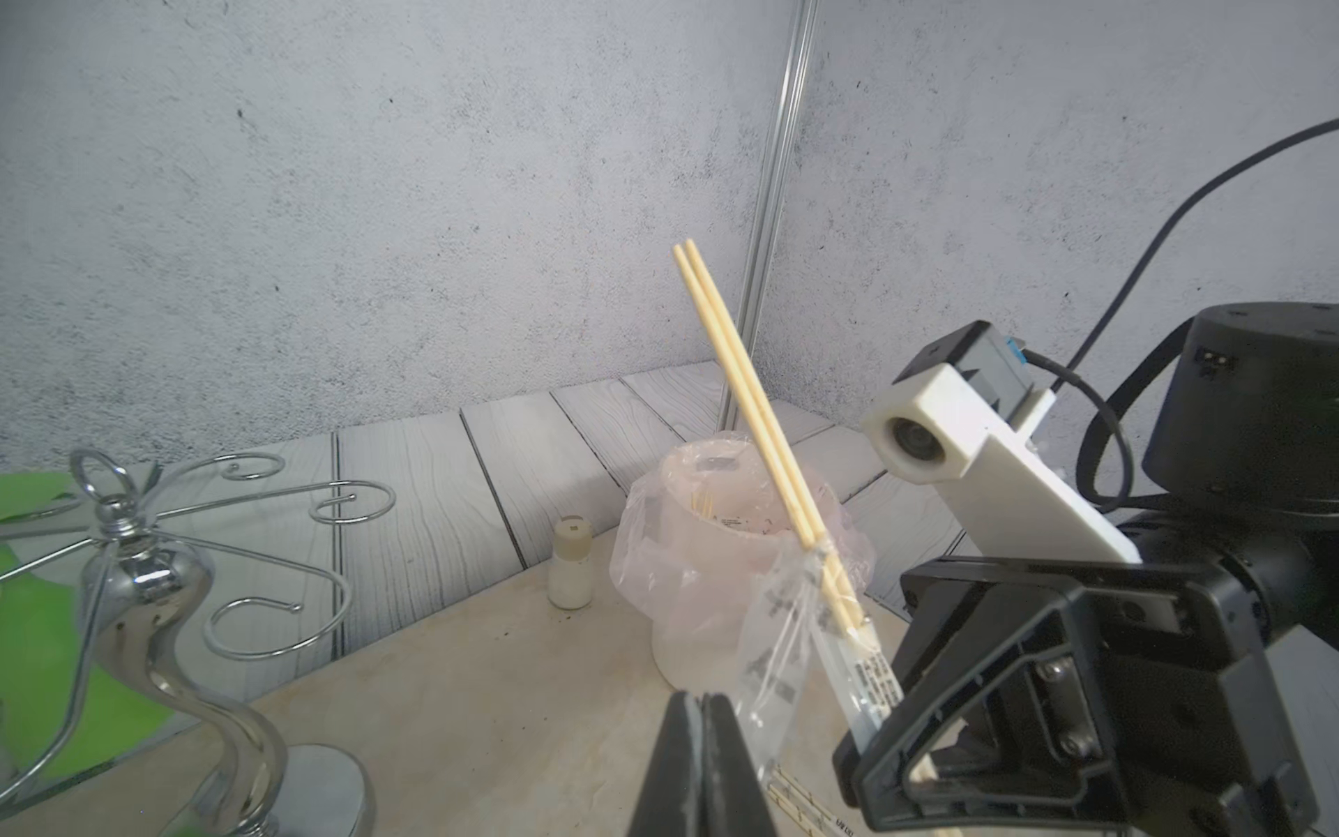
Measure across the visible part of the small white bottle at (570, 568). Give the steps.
Physical size: about 11.9 cm
Endpoints: (570, 515), (570, 609)
Size in the image = 609 - 515 = 94 px
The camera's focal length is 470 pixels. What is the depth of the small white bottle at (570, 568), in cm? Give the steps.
Distance = focal length * physical size / size in the image = 470 * 11.9 / 94 = 59.5 cm
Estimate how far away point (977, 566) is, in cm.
17.1
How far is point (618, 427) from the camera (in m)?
0.75
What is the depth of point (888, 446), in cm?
15.8
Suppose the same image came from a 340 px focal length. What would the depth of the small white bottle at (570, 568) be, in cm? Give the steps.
Distance = focal length * physical size / size in the image = 340 * 11.9 / 94 = 43.0 cm
